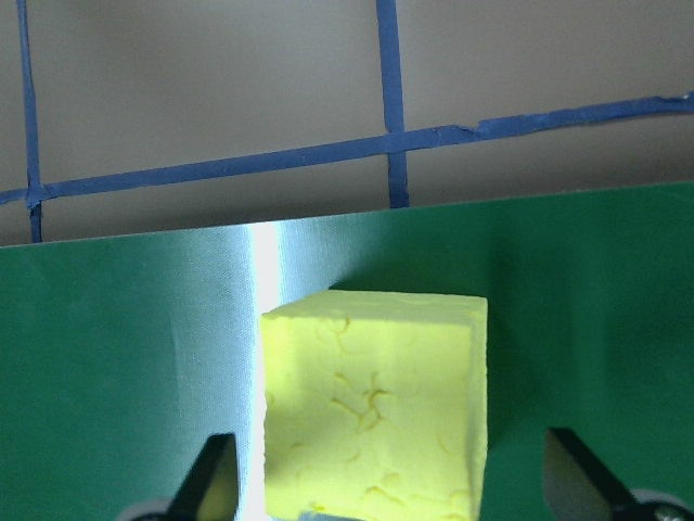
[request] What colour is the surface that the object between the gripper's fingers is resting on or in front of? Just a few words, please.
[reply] A green surface
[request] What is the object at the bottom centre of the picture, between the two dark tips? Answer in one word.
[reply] Block
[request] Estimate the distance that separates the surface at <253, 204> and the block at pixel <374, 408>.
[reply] 17.1 centimetres
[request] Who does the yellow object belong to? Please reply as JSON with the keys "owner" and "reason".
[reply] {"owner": null, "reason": "The photo doesn't show who owns it, so I can't tell."}
